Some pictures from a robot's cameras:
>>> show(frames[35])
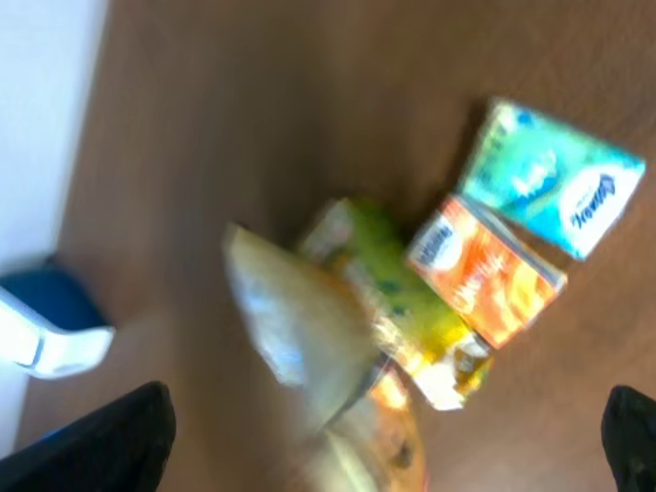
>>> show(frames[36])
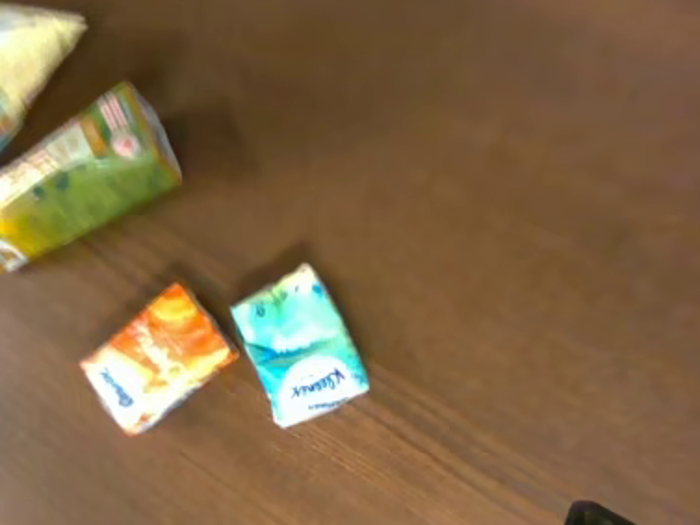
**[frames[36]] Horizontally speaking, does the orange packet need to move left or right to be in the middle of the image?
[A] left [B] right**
[B]

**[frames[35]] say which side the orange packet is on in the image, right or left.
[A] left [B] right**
[B]

